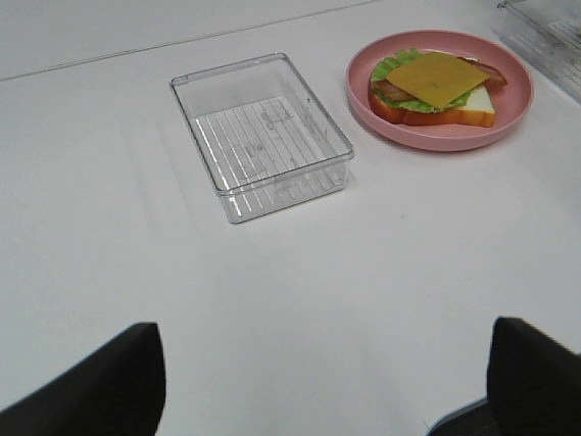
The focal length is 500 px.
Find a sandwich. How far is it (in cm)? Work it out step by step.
Pixel: (434, 87)
Endpoints: (371, 82), (489, 95)
Size in the image = sqrt((489 - 371)**2 + (95 - 82)**2) = 119 px
Physical size ~ 13.2 cm
Depth = focal length * physical size / size in the image = 500 * 13.2 / 119 = 55.5 cm
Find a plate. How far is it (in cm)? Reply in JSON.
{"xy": [512, 101], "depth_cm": 56.9}
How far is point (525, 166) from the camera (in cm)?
52.2
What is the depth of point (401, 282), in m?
0.428
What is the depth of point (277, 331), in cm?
39.8
